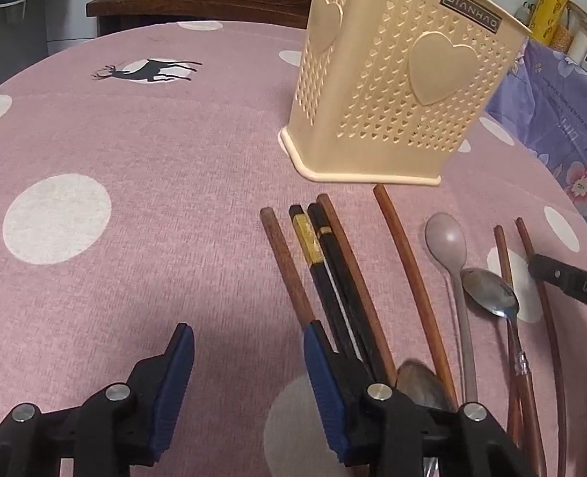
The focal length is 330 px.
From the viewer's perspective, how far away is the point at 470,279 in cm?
19.1

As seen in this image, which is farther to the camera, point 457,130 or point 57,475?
point 457,130

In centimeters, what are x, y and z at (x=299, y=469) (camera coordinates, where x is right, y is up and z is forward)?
(0.6, -9.2, 10.8)

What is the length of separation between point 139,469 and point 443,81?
0.827 feet

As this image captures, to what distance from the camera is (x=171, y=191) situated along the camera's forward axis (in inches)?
7.21

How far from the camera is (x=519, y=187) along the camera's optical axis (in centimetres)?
32.7

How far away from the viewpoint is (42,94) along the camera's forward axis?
0.22m

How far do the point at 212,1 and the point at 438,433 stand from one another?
773 millimetres

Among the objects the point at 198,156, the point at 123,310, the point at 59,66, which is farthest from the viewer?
the point at 59,66

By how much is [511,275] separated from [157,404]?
250mm

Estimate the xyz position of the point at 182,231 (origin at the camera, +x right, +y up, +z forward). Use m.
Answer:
(-0.058, 0.004, 0.167)

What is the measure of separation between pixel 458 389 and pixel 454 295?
6.0cm

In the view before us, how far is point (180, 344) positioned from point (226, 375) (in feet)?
0.12

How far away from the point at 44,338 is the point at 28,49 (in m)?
0.85

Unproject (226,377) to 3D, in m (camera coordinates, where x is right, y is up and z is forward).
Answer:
(-0.026, -0.058, 0.126)

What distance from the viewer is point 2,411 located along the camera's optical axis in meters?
0.08

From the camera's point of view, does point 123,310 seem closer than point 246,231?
Yes

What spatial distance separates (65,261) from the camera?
0.447 feet

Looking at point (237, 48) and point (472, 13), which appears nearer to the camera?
point (472, 13)

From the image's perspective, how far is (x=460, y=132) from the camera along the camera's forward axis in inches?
8.61

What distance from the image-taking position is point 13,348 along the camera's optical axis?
3.96 inches

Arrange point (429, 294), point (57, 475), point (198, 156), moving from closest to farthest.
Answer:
point (57, 475)
point (429, 294)
point (198, 156)

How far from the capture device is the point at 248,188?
0.20 metres
